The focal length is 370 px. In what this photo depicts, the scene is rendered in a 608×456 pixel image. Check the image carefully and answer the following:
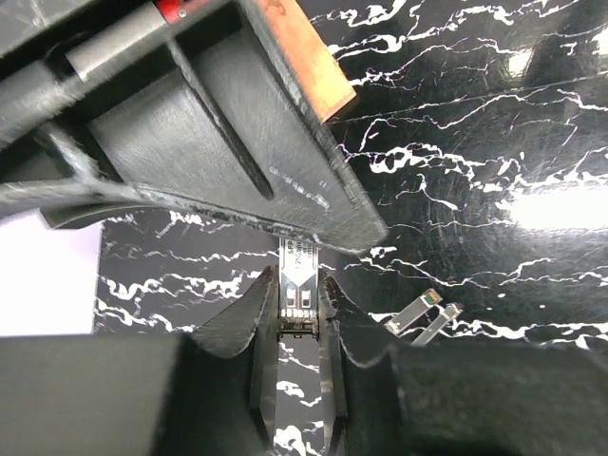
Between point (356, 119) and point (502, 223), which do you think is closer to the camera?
point (502, 223)

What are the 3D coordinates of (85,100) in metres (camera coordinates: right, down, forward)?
(-0.055, -0.033, 0.092)

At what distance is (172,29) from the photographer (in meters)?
0.090

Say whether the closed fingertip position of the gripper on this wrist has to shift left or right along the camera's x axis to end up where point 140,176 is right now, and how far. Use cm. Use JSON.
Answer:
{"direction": "left", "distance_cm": 4.4}

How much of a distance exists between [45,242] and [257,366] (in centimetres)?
63.5

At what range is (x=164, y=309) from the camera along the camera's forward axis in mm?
534

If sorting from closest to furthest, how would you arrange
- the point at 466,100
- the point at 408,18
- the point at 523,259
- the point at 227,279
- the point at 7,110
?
the point at 7,110 < the point at 523,259 < the point at 466,100 < the point at 408,18 < the point at 227,279

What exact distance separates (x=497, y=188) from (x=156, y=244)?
463 mm

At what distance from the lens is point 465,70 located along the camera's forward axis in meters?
0.347

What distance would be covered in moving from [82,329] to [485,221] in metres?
0.635

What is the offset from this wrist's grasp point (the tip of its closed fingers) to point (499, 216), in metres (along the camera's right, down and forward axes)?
(0.170, -0.033, 0.171)

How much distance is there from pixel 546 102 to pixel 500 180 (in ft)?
0.241

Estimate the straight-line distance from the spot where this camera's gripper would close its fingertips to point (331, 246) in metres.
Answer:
0.045

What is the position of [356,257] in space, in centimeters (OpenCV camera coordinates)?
(5.3, 2.8, 38.5)

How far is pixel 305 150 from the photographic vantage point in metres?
0.106

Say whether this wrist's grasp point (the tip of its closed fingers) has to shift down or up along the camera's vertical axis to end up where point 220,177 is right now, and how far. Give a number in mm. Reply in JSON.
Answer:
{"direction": "up", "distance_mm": 35}

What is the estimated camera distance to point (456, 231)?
337 millimetres

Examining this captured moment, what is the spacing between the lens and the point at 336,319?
9.1 cm

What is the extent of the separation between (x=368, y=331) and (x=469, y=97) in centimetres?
32.9

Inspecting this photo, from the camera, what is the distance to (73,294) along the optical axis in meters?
0.607

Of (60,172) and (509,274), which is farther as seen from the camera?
(509,274)

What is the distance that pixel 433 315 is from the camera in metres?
0.339

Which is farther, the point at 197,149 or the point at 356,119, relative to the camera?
the point at 356,119

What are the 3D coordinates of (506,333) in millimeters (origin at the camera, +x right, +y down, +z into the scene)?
(168, 86, 307)

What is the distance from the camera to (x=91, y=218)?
144 millimetres

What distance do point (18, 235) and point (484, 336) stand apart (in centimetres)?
62.7

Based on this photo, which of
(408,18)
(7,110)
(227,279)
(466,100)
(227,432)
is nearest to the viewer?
(227,432)
